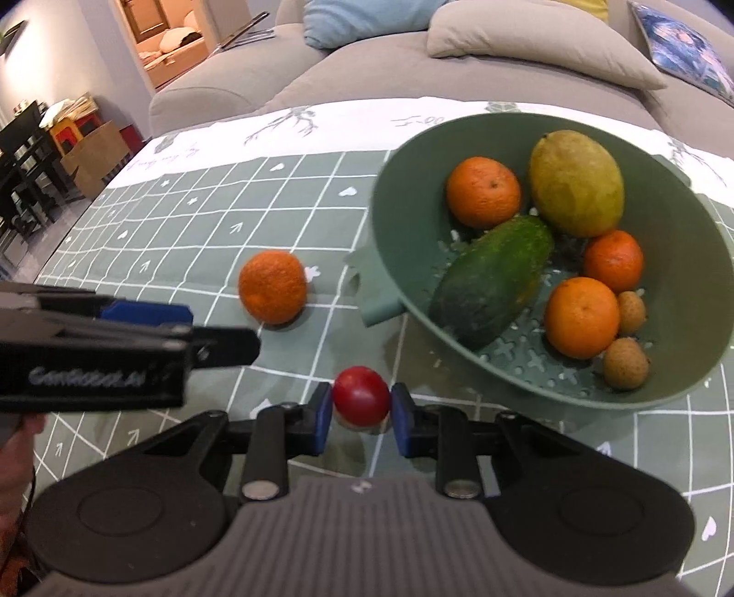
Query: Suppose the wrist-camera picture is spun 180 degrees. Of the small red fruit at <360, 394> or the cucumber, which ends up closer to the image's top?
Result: the small red fruit
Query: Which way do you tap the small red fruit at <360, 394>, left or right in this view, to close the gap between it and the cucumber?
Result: right
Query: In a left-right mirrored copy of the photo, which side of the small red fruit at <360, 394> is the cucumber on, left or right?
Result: left
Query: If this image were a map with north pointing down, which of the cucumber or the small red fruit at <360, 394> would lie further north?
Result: the small red fruit
